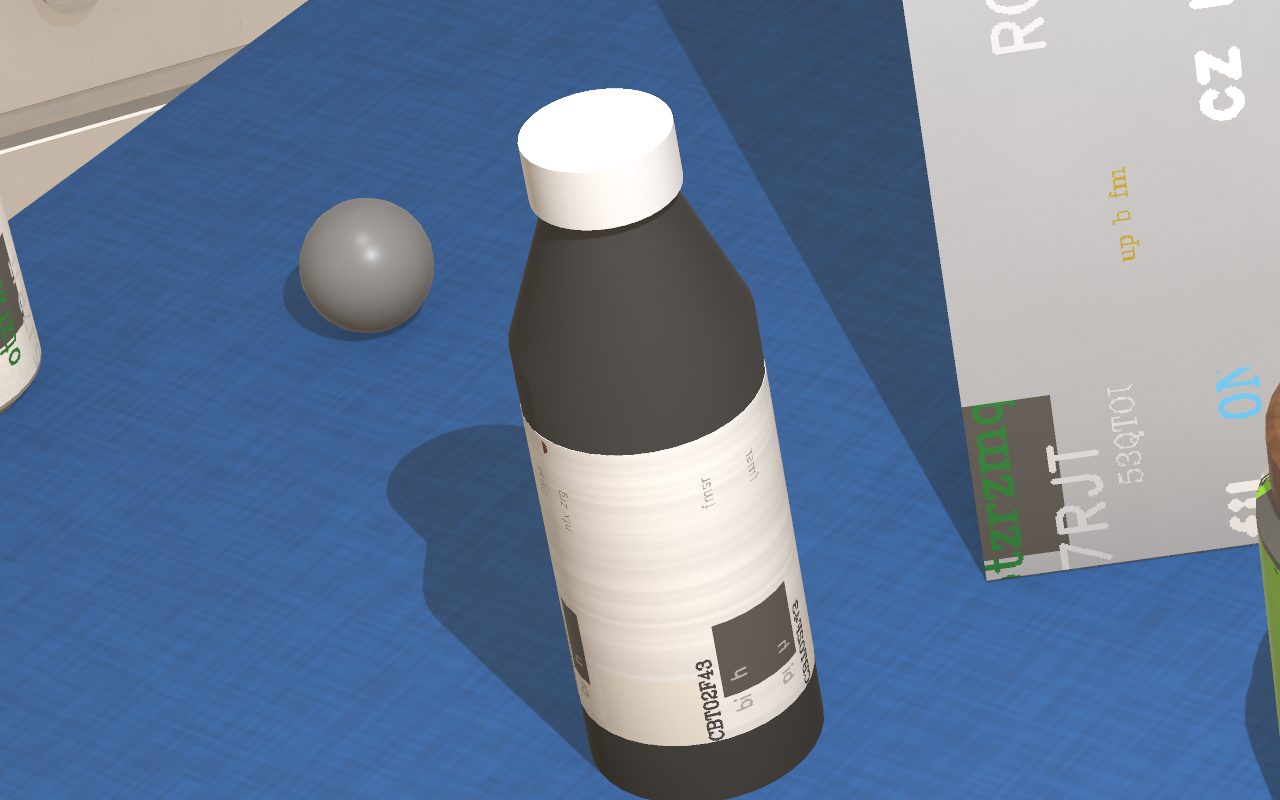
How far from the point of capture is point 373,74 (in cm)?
131.4

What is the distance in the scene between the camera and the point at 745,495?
101.7 centimetres

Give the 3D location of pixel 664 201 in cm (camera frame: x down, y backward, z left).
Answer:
(-3.8, -98.8, -0.5)

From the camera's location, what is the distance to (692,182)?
124.8 centimetres

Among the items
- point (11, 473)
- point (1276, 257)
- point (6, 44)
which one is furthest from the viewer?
point (6, 44)

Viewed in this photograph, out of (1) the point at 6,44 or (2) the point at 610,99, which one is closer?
(2) the point at 610,99

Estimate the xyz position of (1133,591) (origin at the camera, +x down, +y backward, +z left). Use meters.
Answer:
(0.040, -1.087, -0.103)

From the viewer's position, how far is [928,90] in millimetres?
1029

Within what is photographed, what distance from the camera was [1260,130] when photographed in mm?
1036

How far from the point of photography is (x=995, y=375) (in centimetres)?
106.7

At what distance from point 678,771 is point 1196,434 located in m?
0.130

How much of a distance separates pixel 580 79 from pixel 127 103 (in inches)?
31.13

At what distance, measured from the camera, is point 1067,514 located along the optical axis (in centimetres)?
108.7

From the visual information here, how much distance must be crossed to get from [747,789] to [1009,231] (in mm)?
124

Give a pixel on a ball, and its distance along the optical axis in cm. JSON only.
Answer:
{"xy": [366, 265], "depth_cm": 119.4}

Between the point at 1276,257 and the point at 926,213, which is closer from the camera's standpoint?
the point at 1276,257

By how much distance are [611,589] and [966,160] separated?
4.39 inches

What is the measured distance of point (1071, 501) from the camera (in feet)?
3.562
